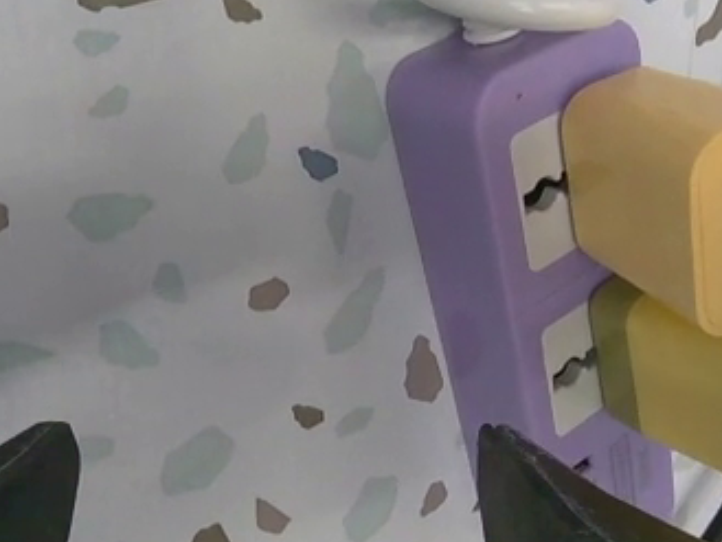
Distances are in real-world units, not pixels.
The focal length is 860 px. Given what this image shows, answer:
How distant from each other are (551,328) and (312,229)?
0.062 m

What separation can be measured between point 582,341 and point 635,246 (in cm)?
4.4

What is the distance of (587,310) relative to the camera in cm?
21.0

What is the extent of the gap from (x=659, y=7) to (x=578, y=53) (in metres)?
0.072

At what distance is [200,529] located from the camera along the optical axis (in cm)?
20.4

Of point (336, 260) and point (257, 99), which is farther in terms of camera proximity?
point (336, 260)

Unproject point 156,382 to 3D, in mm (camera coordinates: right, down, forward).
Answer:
(-45, 25, 186)

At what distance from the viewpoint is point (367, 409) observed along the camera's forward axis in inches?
8.75

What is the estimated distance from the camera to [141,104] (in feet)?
0.548

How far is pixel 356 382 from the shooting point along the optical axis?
0.714 ft

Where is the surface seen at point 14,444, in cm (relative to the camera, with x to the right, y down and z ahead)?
(-5.2, 2.6, 12.5)

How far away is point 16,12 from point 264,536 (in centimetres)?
13.6

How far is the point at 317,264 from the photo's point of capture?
7.90 inches

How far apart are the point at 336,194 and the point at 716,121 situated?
0.268 ft

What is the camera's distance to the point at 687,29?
9.81 inches

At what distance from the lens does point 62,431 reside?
5.39 inches

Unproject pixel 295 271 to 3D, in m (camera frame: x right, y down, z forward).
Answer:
(-0.015, 0.000, 0.198)

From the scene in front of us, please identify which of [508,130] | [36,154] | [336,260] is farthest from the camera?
[336,260]

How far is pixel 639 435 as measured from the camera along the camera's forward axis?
0.240m

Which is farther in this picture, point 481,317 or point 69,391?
point 481,317

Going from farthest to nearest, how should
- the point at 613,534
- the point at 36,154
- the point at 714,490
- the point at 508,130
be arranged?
the point at 714,490 → the point at 508,130 → the point at 36,154 → the point at 613,534

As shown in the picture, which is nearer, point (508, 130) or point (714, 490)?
point (508, 130)

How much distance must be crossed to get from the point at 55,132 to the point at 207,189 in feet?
0.110
